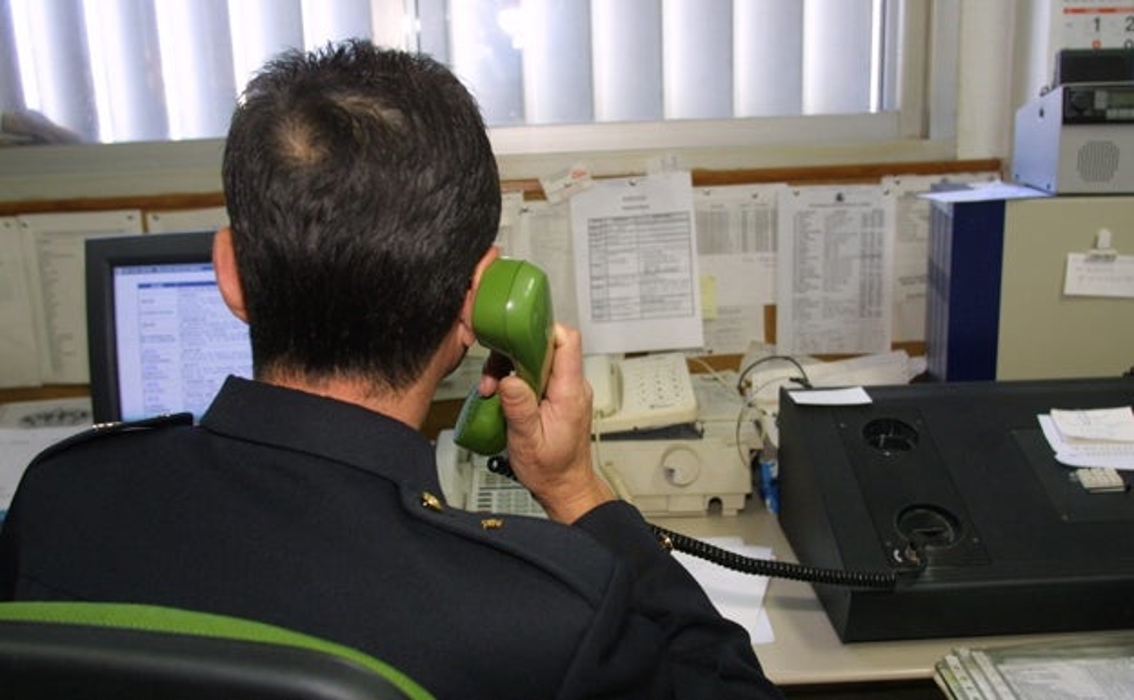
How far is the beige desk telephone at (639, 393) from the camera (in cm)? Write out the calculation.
Opposite edges: (594, 405), (697, 405)
True size across the line of sight ≈ 15.7 cm
Apparent size = 697 − 594 = 103 px
Focal length ≈ 980 px
Depth = focal length × true size / apparent size = 980 × 15.7 / 103 = 149.4 cm
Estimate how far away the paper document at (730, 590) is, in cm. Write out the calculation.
Opposite edges: (682, 553), (756, 644)
True size across the line of sight ≈ 14.8 cm
Apparent size = √((756 − 682)² + (644 − 553)²) = 117 px
Depth = focal length × true size / apparent size = 980 × 14.8 / 117 = 124.0 cm
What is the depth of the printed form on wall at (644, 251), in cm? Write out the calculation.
Opposite edges: (636, 177), (636, 352)
True size across the line of sight ≈ 30.6 cm
Apparent size = 352 − 177 = 175 px
Depth = focal length × true size / apparent size = 980 × 30.6 / 175 = 171.4 cm
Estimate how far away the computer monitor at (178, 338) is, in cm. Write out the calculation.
Opposite edges: (168, 233), (168, 414)
True size across the line of sight ≈ 24.7 cm
Apparent size = 414 − 233 = 181 px
Depth = focal length × true size / apparent size = 980 × 24.7 / 181 = 133.7 cm
